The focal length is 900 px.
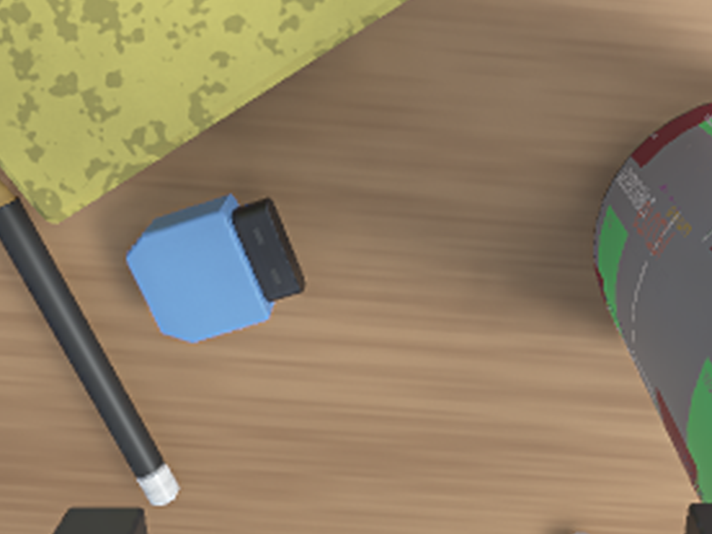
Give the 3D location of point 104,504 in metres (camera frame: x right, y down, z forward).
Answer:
(-0.065, 0.062, 0.241)

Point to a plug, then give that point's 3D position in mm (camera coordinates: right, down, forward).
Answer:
(215, 267), at (-30, 0, 200)

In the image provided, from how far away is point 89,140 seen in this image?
0.170 meters

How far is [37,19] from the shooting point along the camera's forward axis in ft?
0.534

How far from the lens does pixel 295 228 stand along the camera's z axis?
0.210 metres

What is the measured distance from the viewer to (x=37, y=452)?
23.7 centimetres

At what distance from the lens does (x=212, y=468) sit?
0.235m

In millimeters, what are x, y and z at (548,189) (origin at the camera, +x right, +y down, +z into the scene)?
(44, -18, 202)

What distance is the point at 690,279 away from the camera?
141 millimetres

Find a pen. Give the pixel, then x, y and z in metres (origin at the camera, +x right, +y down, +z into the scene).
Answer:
(73, 334), at (-0.065, 0.016, 0.215)

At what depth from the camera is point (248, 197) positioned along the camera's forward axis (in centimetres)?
20.7

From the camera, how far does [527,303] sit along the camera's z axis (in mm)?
213
